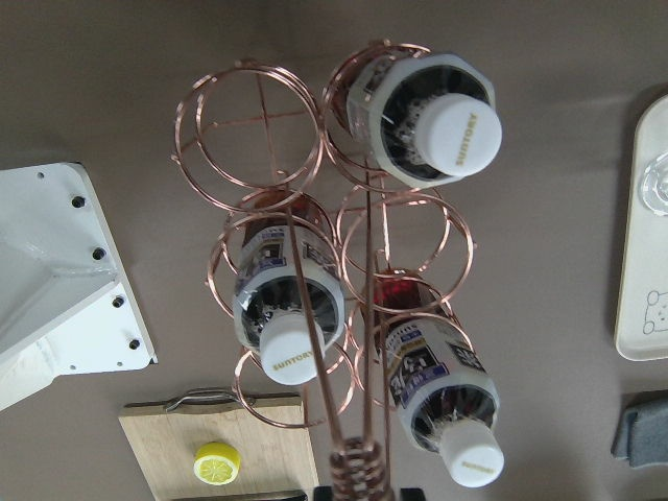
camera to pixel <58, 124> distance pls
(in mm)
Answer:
The depth is 462 mm.
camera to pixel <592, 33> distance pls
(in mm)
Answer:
The depth is 412 mm.
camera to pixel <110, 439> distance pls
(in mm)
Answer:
The depth is 664 mm.
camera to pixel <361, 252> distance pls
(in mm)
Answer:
The depth is 517 mm.
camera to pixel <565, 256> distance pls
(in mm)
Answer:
The depth is 513 mm.
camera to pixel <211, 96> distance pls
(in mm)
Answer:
The depth is 446 mm.
